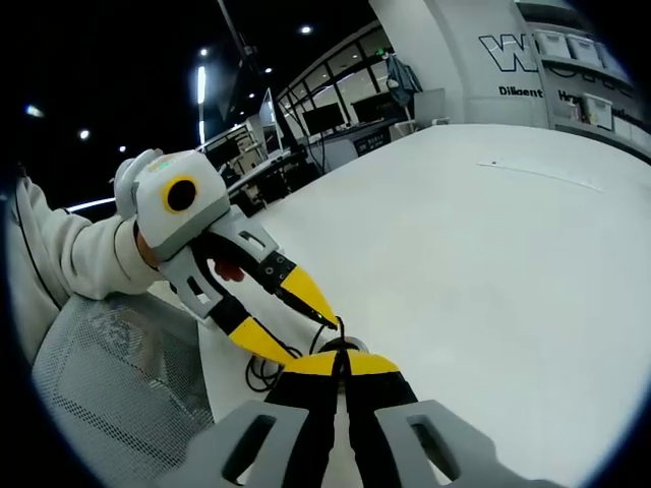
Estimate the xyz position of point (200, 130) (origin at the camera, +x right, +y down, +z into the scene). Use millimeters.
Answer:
(-2804, -2520, 3391)

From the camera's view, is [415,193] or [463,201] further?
[415,193]

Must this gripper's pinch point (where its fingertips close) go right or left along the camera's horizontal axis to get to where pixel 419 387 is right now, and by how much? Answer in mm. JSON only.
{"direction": "right", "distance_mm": 52}

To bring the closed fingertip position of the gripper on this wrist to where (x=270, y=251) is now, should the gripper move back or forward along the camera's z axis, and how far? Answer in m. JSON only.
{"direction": "forward", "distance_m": 0.028}

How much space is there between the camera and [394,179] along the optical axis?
1.379 ft

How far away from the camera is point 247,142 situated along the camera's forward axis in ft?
13.478

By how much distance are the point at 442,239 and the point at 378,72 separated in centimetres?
351.5

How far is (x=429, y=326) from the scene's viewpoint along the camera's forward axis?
5.77 inches

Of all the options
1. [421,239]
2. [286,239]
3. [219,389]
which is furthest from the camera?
[286,239]

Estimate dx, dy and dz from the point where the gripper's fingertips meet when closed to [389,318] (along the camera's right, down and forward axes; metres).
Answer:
(0.042, -0.004, 0.044)

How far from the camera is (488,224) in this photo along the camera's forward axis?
204mm

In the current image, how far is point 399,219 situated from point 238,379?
27.6 cm

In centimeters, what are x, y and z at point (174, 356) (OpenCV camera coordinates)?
(-21.5, 14.4, 20.4)

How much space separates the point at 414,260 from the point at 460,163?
317 millimetres

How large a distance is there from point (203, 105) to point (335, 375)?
13.811ft

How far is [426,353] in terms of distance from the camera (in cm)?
13.0

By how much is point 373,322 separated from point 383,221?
167 millimetres

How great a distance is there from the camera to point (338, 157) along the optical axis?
2007mm

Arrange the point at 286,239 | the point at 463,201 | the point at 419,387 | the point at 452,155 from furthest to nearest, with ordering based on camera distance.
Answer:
1. the point at 452,155
2. the point at 286,239
3. the point at 463,201
4. the point at 419,387

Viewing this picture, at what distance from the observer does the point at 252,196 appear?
3.449 m

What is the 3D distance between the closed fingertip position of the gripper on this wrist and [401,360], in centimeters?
4.8

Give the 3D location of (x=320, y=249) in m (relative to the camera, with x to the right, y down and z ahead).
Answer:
(-0.018, 0.000, 0.301)

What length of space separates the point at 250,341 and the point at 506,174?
0.435m

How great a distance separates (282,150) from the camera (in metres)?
0.637

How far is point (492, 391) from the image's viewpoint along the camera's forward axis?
0.275ft

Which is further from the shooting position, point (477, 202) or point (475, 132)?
point (475, 132)

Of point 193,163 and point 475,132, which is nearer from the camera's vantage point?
point 193,163
